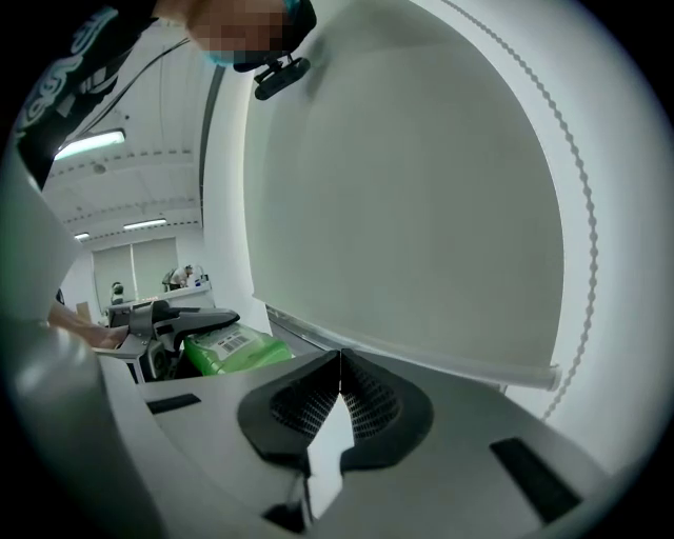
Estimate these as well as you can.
- How much is the distance from the point at (233, 387) to the point at (201, 312)?
A) 0.396 metres
B) 0.182 metres
C) 0.862 metres
- B)
- How much is the distance from the point at (274, 395) to the point at (223, 299)?
A) 0.267 metres
B) 0.725 metres
C) 0.440 metres
- B)
- How much is the distance from the point at (230, 325) to the point at (202, 359)?
A) 0.062 metres
B) 0.039 metres
C) 0.025 metres
- A)
- Say whether the point at (286, 391) is located less than 0.12 metres from the camera that shot this.
A) Yes
B) No
- A)
- Give me the depth of the point at (202, 359).
A) 0.071 metres
B) 0.135 metres
- B)
